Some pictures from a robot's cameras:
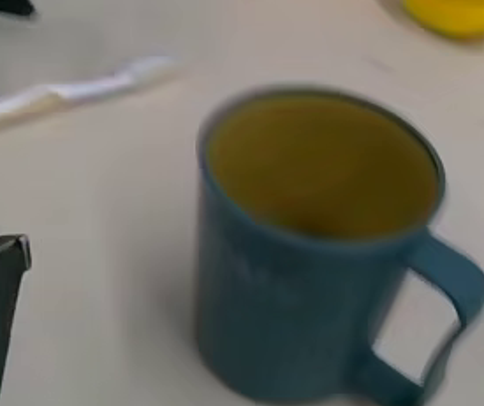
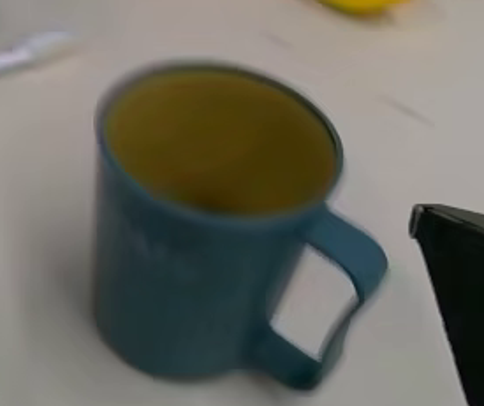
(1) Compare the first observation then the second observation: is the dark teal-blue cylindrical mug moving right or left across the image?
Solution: left
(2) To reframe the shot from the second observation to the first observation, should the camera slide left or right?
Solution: left
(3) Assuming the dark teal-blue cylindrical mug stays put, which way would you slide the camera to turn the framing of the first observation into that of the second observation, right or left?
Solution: right
